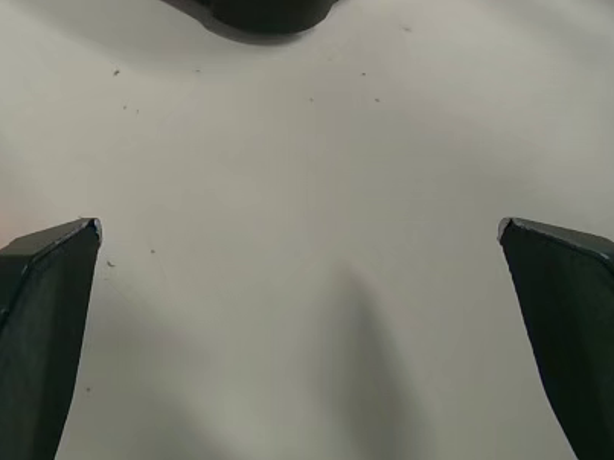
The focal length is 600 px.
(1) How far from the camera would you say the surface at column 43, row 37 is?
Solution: The surface at column 43, row 37 sits about 16 cm away.
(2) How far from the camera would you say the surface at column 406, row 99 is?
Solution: The surface at column 406, row 99 sits about 19 cm away.
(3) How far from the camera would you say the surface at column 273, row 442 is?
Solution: The surface at column 273, row 442 sits about 13 cm away.
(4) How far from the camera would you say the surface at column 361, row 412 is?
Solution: The surface at column 361, row 412 sits about 14 cm away.
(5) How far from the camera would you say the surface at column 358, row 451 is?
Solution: The surface at column 358, row 451 sits about 13 cm away.
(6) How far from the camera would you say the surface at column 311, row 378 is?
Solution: The surface at column 311, row 378 sits about 14 cm away.
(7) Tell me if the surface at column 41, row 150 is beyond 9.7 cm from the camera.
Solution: Yes
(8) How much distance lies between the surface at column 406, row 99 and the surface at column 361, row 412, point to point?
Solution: Close to 10 cm.
